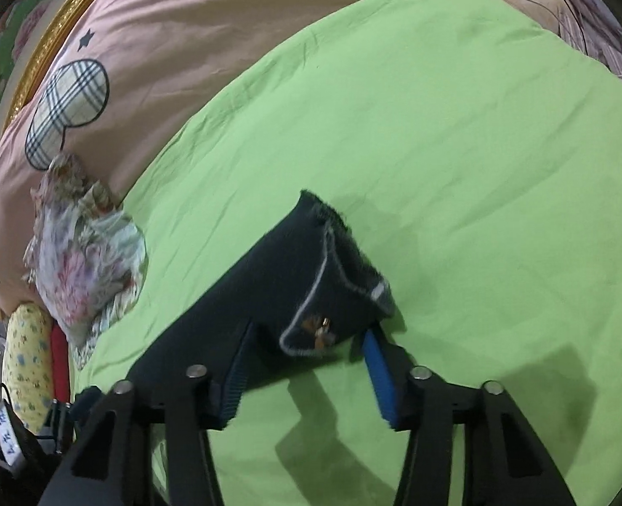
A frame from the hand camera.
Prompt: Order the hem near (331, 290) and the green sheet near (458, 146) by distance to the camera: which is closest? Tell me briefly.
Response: Should be the hem.

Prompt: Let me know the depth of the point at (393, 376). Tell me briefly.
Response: Estimated at 78 mm.

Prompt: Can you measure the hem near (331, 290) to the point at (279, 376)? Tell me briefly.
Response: roughly 70 mm

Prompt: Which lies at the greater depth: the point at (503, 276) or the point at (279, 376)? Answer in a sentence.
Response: The point at (279, 376) is deeper.

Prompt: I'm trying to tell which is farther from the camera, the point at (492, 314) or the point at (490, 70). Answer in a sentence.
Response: The point at (490, 70) is deeper.

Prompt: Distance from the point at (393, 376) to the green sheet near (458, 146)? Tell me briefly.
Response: Straight line: 131 mm.

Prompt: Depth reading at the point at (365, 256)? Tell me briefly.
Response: Somewhere near 138 mm.

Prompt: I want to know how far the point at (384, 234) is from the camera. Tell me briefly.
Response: Maybe 136 mm.

